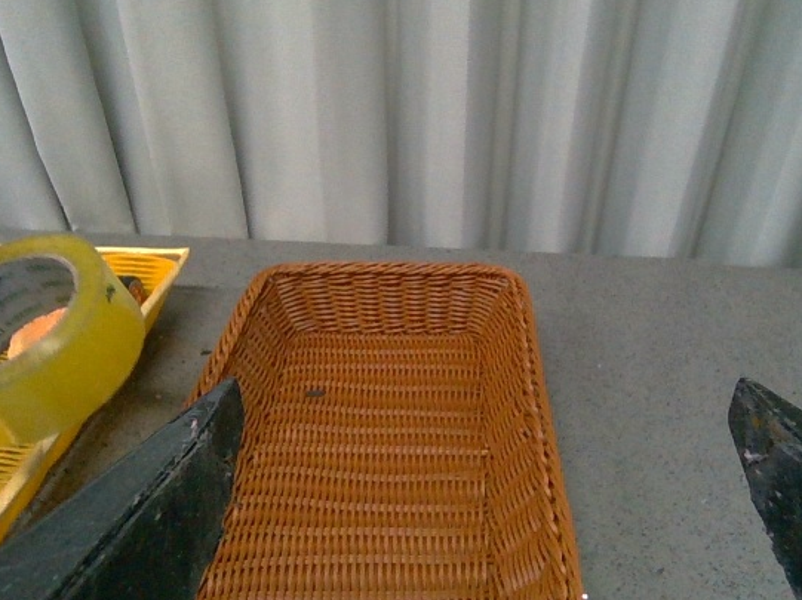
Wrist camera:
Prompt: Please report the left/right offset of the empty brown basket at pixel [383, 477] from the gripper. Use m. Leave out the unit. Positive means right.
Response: -0.038

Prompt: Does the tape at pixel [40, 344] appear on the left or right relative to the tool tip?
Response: left

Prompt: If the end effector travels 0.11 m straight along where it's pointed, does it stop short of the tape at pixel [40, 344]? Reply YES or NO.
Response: YES.

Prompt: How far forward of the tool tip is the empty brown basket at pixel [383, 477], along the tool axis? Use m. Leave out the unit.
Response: 0.196

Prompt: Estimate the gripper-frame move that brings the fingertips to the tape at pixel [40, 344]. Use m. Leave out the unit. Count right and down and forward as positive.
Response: (-0.214, +0.125, +0.171)

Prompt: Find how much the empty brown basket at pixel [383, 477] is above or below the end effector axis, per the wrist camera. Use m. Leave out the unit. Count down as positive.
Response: +0.258

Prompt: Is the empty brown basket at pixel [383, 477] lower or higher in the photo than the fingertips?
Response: Lower.

